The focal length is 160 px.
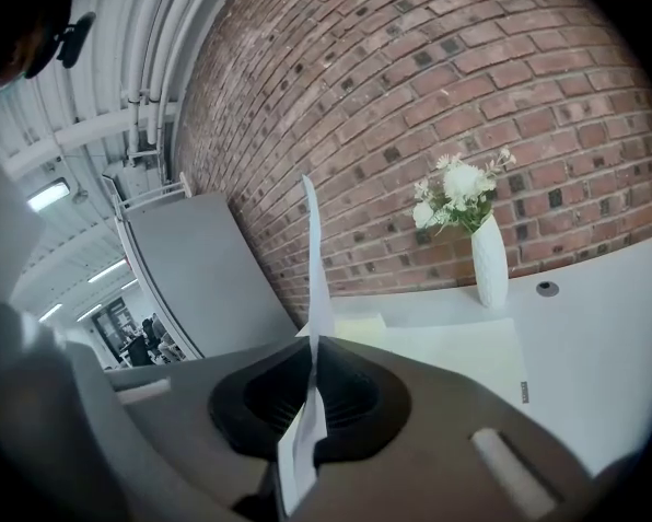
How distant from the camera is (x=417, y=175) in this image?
1.187 feet

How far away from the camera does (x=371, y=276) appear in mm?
582

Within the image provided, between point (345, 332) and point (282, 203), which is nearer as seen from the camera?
point (345, 332)

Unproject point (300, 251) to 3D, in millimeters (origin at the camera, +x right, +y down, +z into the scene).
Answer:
(-115, -44, 734)

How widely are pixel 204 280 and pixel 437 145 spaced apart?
0.963 m

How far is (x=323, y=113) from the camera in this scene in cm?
39.8

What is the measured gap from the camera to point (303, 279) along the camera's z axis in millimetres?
821

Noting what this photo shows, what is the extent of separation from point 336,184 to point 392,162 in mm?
182

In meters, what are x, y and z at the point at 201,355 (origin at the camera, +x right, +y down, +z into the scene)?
(-0.546, 0.420, 0.568)

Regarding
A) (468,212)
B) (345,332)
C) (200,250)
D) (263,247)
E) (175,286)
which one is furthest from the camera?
(263,247)

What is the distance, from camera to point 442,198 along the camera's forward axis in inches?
10.37

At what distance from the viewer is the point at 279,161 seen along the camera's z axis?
0.568 m

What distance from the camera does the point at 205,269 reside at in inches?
26.18

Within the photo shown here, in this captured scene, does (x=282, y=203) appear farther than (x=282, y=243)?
No

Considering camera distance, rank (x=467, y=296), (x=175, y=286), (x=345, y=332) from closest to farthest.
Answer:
(x=467, y=296)
(x=345, y=332)
(x=175, y=286)

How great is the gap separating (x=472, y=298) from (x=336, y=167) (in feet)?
1.725

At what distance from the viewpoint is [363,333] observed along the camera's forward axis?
1.446 feet

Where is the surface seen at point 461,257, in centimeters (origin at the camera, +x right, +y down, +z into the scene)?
(36.9, -0.9, 38.5)

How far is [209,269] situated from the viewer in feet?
2.234

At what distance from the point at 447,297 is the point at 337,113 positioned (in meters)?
0.604

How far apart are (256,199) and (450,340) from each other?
0.892 metres

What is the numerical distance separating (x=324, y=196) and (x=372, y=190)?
0.553 feet

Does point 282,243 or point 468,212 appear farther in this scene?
point 282,243
